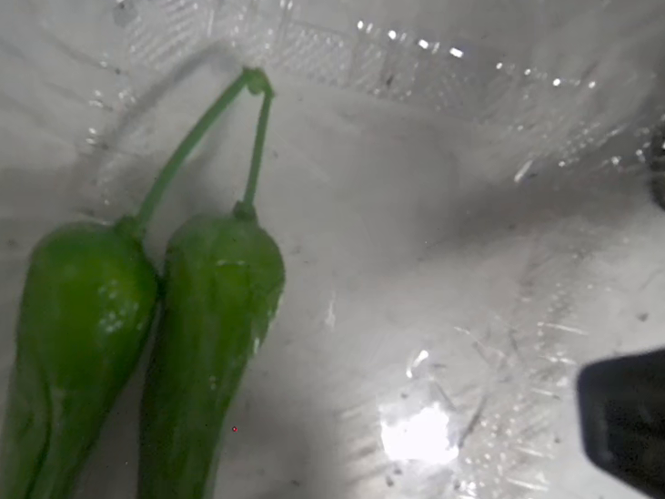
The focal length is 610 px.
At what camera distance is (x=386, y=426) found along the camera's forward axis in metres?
0.116

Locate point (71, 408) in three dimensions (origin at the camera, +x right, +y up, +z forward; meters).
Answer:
(-0.038, -0.021, 0.082)

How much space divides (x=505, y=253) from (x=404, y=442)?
38 mm

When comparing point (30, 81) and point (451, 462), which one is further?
point (451, 462)

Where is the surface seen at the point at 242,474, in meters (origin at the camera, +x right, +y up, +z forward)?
(-0.017, -0.039, 0.110)

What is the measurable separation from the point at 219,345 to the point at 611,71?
85mm

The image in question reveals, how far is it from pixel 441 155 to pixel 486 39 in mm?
20

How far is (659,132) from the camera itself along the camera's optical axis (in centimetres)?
12.4

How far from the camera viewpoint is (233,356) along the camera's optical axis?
0.286 feet

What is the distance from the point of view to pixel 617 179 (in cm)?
12.2

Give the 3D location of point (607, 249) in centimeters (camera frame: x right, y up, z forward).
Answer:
(5.0, -0.1, 12.3)

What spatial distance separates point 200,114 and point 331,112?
22mm

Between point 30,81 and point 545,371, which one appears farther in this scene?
point 545,371

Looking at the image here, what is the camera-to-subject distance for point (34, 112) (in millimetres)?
94

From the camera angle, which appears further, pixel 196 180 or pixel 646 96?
pixel 646 96

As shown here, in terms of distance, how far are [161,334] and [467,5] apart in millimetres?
73

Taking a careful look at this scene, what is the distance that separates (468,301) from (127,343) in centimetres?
6.3

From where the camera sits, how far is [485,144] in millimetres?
115

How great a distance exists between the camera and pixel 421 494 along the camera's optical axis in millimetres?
119

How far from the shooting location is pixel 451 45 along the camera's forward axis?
0.366 feet

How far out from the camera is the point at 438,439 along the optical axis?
119 millimetres
